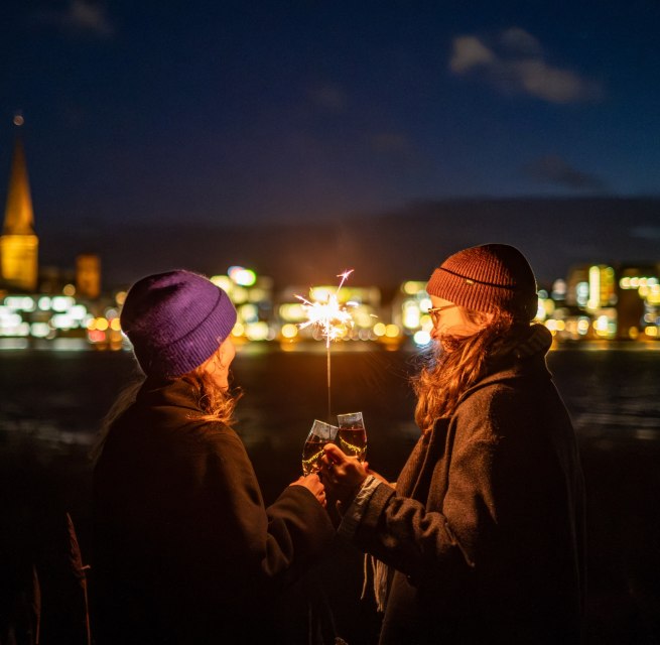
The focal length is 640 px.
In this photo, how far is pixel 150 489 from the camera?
2020 millimetres

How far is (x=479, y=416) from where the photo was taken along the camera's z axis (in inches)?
82.3

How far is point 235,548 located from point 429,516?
24.8 inches

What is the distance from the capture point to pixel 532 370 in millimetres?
2180

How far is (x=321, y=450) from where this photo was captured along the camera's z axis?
2586 mm

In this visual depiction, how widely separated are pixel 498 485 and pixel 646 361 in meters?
52.7

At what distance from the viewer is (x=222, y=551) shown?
201 centimetres

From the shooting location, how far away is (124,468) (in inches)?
81.0

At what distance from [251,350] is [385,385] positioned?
47511mm

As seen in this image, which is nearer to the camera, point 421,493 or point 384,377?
point 421,493

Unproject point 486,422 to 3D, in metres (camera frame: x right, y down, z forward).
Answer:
(0.50, 0.32, 2.06)

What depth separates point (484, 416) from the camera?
2078 mm

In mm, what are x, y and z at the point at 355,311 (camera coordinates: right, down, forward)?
(140, -59, 3555)

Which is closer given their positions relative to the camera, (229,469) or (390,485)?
(229,469)

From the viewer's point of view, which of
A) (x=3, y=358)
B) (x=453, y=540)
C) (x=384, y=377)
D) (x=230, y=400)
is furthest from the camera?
(x=3, y=358)

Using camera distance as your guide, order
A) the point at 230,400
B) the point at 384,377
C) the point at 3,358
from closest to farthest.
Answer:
the point at 230,400 → the point at 384,377 → the point at 3,358

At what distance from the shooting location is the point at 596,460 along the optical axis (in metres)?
10.1

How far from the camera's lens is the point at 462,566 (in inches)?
79.4

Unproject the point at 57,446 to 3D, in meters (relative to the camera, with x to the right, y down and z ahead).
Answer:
(-4.99, 2.28, 11.77)

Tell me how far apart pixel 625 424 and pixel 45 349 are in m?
69.1

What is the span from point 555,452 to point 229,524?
42.0 inches

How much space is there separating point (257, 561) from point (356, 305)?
170 centimetres

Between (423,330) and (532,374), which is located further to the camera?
(423,330)
